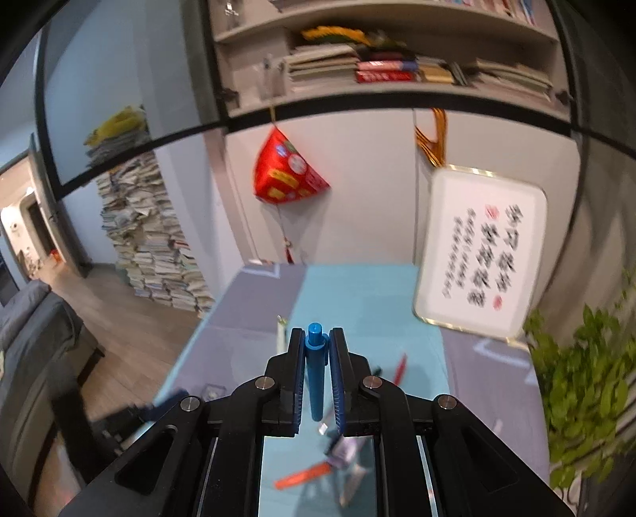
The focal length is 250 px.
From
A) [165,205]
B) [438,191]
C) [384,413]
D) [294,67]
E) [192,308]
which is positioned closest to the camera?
[384,413]

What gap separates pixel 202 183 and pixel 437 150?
64.8 centimetres

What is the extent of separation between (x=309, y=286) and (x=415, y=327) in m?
0.22

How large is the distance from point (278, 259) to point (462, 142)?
2.192ft

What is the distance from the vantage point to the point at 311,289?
475 mm

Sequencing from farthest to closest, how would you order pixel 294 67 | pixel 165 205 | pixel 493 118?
pixel 165 205
pixel 294 67
pixel 493 118

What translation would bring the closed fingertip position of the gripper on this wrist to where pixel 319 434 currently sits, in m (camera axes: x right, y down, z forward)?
(0.003, 0.161, 0.123)

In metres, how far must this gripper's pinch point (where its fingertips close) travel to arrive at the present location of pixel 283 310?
0.32

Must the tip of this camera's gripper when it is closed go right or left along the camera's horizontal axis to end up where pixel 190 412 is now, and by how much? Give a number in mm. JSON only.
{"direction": "left", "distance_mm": 41}

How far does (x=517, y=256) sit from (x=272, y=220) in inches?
25.72

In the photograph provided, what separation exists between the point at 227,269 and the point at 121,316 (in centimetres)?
119.7

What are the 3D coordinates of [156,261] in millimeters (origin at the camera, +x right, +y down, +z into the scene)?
(-850, -53, 1111)

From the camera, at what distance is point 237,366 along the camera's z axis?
13.77 inches

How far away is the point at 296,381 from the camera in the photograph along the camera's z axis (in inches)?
3.29

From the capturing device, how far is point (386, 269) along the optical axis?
19.13 inches

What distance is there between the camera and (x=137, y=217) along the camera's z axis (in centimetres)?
95.8

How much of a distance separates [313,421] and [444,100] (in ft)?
2.27

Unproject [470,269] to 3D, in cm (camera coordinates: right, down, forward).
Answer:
(22.8, -0.3, 31.0)

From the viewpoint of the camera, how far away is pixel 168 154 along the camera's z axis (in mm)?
598

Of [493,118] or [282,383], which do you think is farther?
[493,118]

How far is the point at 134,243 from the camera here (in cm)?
110.8

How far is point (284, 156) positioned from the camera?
1.695 ft

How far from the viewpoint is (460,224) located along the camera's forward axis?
12.11 inches

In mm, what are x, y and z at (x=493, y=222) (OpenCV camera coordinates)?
(254, -70, 279)

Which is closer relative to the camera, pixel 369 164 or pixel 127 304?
pixel 369 164

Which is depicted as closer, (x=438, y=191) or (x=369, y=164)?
(x=438, y=191)

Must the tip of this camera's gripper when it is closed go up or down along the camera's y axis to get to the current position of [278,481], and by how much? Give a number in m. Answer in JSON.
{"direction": "down", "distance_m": 0.205}
